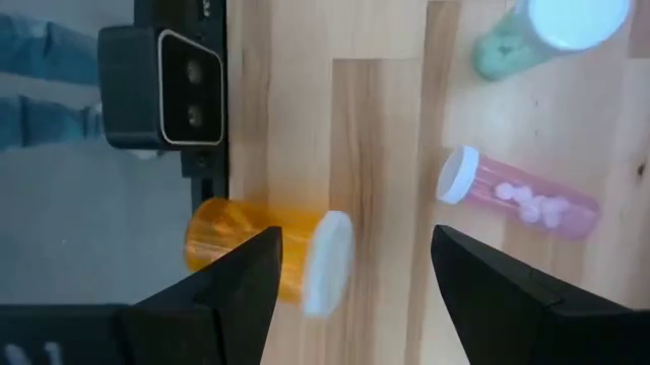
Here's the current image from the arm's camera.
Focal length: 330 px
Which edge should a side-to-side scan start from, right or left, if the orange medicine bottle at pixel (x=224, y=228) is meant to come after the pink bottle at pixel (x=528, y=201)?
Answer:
Right.
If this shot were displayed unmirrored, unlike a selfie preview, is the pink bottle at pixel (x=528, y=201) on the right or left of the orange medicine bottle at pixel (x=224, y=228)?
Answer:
Right.
